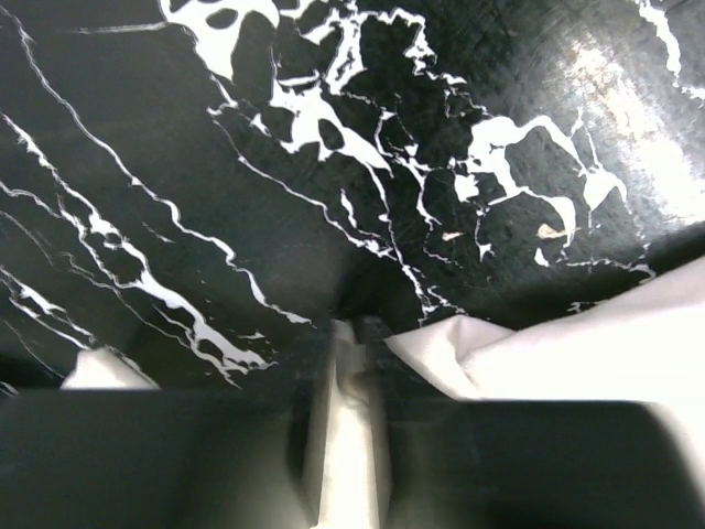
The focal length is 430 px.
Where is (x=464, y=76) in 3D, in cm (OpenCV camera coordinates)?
(2.8, -4.9, 10.8)

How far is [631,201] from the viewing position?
11.1 centimetres

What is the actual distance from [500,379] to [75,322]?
18.7 cm

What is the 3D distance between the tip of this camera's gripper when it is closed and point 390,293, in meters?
0.019

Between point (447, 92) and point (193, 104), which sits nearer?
point (447, 92)

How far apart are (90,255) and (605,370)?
7.44 inches

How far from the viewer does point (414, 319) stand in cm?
14.6

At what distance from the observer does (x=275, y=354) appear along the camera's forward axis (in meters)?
0.172

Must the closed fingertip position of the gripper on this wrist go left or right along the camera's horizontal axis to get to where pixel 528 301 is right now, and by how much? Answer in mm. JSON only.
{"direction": "right", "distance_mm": 56}

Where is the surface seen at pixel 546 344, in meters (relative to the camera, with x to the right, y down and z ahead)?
(0.054, 0.021, 0.120)

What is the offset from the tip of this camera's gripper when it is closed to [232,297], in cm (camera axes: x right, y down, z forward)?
(-4.4, -0.8, 1.5)

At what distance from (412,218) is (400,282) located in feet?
0.074

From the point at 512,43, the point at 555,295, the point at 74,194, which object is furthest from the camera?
the point at 74,194

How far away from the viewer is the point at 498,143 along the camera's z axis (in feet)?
0.372

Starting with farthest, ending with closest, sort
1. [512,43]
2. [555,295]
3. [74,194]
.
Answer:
[74,194] → [555,295] → [512,43]

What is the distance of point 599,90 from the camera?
10.2cm

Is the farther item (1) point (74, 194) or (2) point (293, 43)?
(1) point (74, 194)

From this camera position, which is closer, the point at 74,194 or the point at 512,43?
the point at 512,43

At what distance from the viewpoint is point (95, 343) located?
7.89 inches

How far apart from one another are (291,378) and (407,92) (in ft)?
0.259

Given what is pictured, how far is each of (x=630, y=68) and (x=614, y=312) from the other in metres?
0.061

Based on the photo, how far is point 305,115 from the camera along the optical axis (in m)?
0.124

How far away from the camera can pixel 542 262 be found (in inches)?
4.93

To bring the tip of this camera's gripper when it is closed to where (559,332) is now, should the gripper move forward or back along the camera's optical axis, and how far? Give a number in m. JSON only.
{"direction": "back", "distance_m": 0.030}

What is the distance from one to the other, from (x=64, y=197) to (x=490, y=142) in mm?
156

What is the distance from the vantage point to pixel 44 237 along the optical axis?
6.96 inches

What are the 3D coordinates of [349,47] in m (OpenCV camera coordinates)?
(-0.001, -0.058, 0.112)
